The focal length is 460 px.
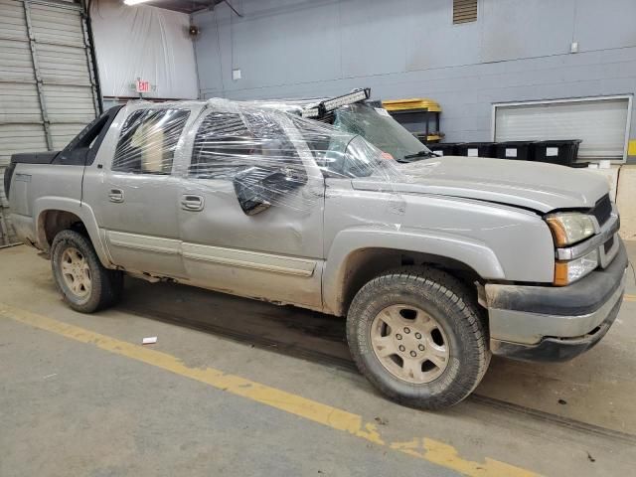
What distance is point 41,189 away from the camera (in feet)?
14.1

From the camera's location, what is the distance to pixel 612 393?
2891mm

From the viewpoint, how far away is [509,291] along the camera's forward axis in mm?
2309

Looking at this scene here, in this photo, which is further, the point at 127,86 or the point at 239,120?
the point at 127,86

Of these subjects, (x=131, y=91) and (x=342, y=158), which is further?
(x=131, y=91)

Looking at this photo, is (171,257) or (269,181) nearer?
(269,181)

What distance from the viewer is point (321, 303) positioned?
300 centimetres

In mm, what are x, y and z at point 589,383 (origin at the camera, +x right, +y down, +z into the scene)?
(1762, 937, 3012)

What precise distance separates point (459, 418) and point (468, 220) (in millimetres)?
1186

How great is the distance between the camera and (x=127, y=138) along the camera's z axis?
380 centimetres

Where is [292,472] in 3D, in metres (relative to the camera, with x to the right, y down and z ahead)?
(-0.13, 1.16, 2.30)

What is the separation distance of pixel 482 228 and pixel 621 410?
147 centimetres

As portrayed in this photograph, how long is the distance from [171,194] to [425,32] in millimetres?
7161

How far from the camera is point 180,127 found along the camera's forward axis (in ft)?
11.4

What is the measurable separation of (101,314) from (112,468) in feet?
7.59

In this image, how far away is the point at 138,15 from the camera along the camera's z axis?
10.8 m

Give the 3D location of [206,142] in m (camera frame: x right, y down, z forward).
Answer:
(-0.80, -0.69, 3.32)

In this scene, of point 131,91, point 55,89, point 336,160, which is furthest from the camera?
point 131,91

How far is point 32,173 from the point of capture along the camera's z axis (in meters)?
4.39

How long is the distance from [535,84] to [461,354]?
277 inches

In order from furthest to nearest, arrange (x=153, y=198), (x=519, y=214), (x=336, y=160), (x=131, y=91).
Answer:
(x=131, y=91) → (x=153, y=198) → (x=336, y=160) → (x=519, y=214)

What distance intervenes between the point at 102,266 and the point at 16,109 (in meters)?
6.07

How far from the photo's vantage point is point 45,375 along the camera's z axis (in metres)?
3.31
